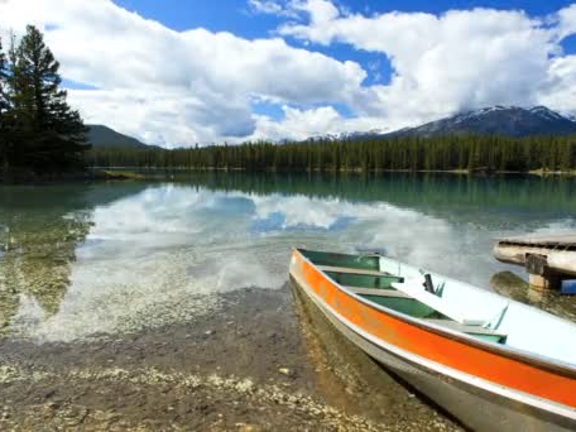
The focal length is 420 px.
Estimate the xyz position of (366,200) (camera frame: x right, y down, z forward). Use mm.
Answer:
(7324, -1463, 38679)

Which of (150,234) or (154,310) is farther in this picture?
(150,234)

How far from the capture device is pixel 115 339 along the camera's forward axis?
26.2 ft

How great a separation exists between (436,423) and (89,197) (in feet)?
120

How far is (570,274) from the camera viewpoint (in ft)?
37.5

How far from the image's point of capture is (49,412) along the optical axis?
553 cm

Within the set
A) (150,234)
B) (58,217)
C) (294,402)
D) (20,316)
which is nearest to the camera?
(294,402)

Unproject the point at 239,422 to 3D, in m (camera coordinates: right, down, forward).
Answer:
(-0.64, 2.72, 5.48)

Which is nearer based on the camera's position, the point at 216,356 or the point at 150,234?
the point at 216,356

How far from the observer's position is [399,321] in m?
6.19

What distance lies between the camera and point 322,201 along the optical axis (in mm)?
37353

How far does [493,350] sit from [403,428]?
1.66 metres

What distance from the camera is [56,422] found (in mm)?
5331

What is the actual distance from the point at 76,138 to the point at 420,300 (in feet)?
187

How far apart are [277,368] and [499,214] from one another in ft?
84.7

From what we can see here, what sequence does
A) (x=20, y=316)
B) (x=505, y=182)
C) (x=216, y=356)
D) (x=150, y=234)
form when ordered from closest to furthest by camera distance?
(x=216, y=356) → (x=20, y=316) → (x=150, y=234) → (x=505, y=182)

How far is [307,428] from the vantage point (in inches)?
212

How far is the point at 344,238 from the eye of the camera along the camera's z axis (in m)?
19.7

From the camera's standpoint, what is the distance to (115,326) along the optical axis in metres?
8.64

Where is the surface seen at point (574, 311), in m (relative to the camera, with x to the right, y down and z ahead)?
(6.80, 2.27, 9.93)

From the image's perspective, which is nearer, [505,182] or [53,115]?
[53,115]

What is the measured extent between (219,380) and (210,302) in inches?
153

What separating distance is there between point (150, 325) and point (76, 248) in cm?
917
